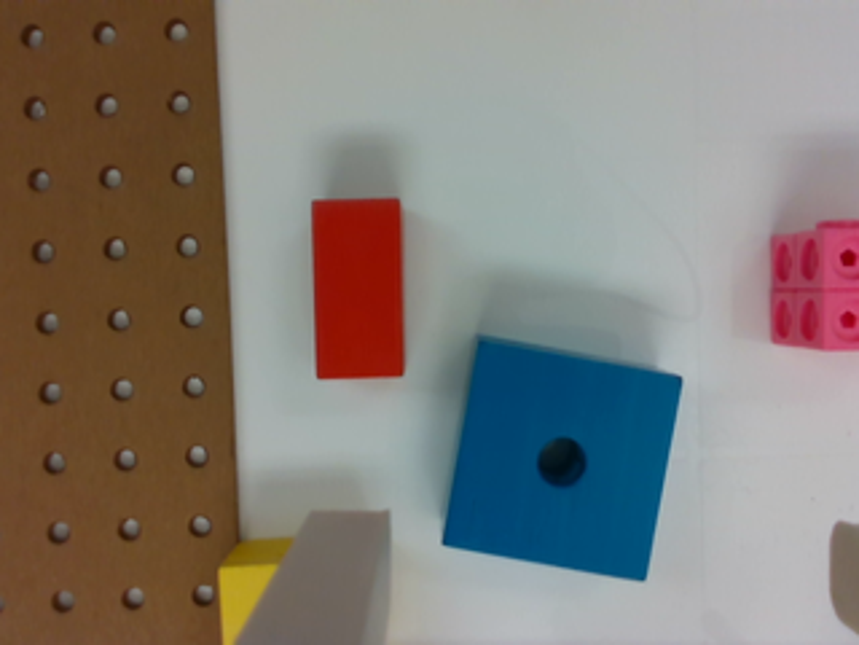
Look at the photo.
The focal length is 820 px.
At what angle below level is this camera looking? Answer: 89°
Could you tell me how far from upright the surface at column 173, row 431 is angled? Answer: 89°
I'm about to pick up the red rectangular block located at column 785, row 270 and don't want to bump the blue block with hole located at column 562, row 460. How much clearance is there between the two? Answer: 5.1 cm
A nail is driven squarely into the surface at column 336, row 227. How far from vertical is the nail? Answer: 1°
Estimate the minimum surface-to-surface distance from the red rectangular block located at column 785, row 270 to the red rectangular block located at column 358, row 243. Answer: 13.0 cm
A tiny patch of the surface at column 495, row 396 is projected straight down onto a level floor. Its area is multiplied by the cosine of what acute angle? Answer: 1°
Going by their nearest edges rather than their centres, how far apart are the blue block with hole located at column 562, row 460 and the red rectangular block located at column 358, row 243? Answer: 2.2 cm
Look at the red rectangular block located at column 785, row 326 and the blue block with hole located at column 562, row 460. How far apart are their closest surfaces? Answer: 4.2 cm
